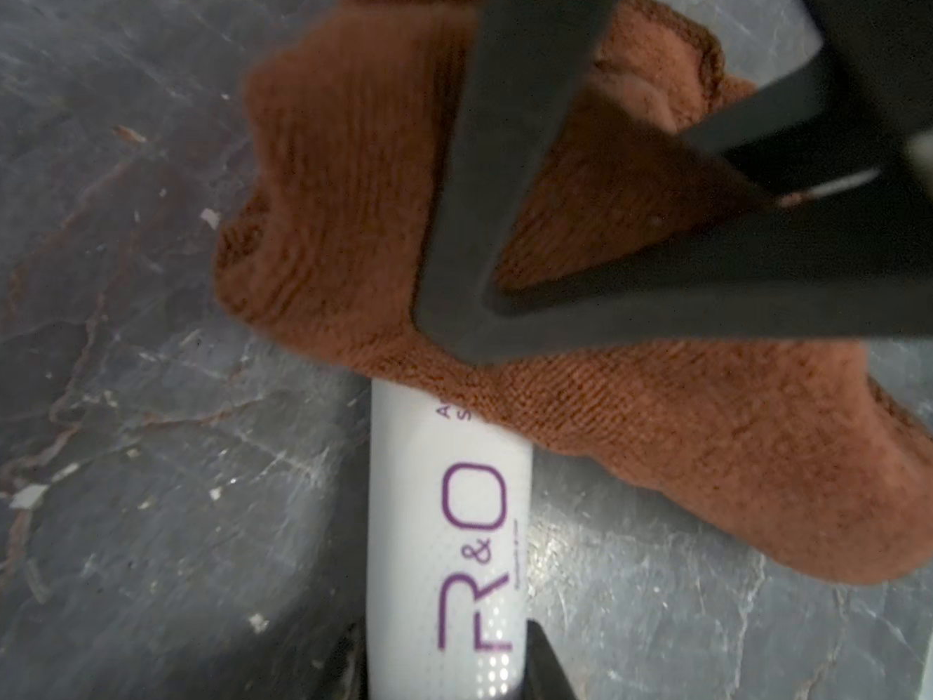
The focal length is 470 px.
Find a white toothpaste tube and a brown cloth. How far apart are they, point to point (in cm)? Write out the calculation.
White toothpaste tube: pixel (449, 508), depth ≈ 8.2 cm
Brown cloth: pixel (762, 430), depth ≈ 7.8 cm
Gap in the image plane ≈ 5.4 cm
Depth gap = 8.2 - 7.8 = 0.4 cm
Total distance = √(gap in the image plane² + depth gap²) = √(5.4² + 0.4²) = 5.4 cm
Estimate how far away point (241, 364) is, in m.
0.104
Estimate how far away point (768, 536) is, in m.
0.100
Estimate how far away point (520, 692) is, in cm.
7.7
